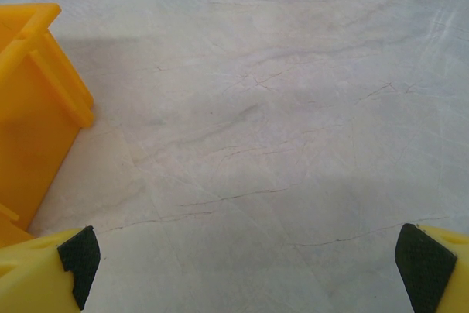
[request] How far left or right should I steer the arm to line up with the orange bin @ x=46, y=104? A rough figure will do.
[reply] 0.12 metres to the left to line up with the orange bin @ x=46, y=104.
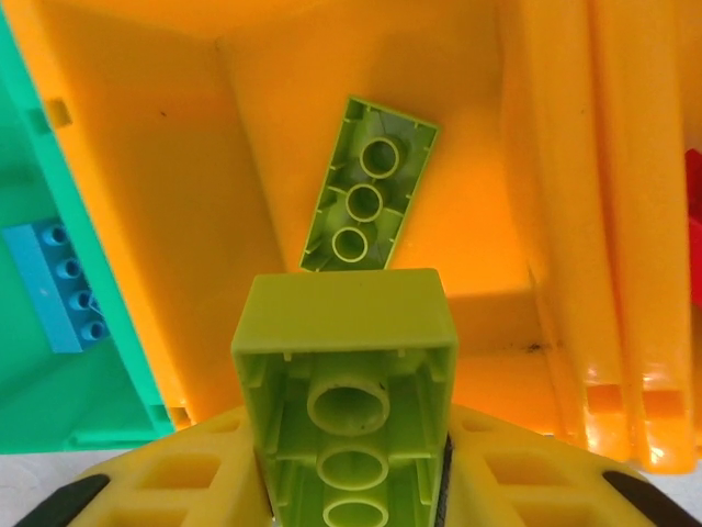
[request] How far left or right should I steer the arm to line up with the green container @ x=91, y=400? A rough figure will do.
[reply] 0.14 metres to the left to line up with the green container @ x=91, y=400.
